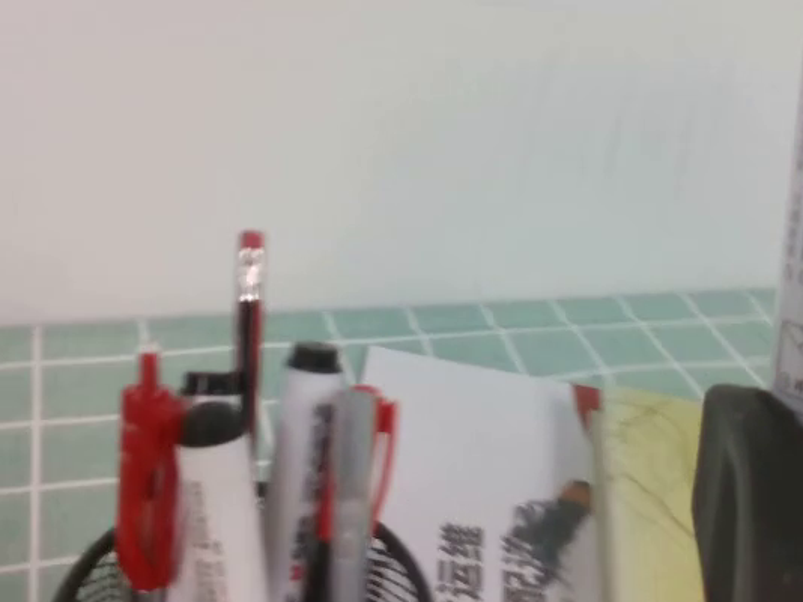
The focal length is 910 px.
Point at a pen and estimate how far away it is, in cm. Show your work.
Position in the image: (148, 405)
Edges: (119, 480), (176, 483)
Apparent size = √((176 − 119)² + (483 − 480)²) = 57 px
Physical size ≈ 1.4 cm
Depth = focal length × physical size / apparent size = 910 × 1.4 / 57 = 22.4 cm
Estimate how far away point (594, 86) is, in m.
0.53
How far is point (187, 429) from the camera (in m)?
0.21
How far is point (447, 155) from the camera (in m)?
0.52
